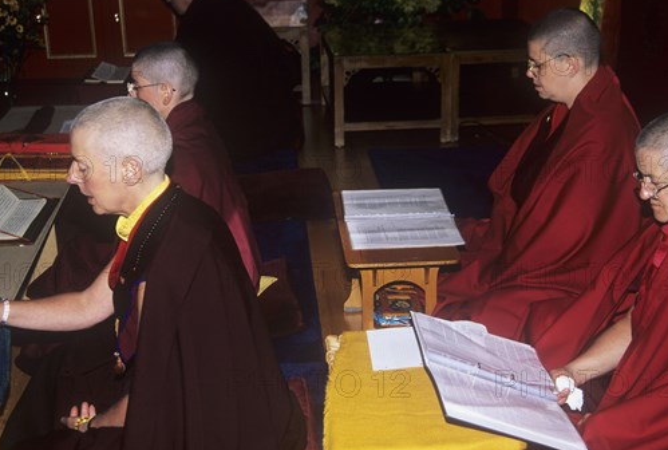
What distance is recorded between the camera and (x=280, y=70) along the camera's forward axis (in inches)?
259

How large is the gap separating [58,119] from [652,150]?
3.54 meters

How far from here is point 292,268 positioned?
4.90 metres

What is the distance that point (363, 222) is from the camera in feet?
12.1

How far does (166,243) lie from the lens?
250cm

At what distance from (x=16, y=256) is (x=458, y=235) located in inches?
63.1

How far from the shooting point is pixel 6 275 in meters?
3.11

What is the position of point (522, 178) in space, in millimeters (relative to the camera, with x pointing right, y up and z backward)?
(806, 197, -3981)

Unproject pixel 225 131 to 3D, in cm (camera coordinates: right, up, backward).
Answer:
(-75, 65, -652)

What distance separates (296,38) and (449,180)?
227cm

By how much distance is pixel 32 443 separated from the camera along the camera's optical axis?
2639mm

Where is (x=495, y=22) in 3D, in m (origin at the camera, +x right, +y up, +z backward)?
(1.33, 1.67, -7.64)

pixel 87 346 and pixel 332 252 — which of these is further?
pixel 332 252

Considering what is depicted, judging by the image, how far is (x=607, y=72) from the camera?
370 cm

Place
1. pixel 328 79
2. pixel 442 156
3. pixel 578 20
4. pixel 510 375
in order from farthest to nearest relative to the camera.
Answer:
pixel 328 79 → pixel 442 156 → pixel 578 20 → pixel 510 375

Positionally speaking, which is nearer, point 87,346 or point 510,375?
point 510,375

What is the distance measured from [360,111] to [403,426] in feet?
17.9

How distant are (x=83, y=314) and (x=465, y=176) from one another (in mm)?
3892

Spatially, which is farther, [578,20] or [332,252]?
[332,252]

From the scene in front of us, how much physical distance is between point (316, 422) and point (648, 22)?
4.29m

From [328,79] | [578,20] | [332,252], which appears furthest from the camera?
[328,79]

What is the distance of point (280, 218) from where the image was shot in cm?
556

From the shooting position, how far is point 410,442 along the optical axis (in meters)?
2.41
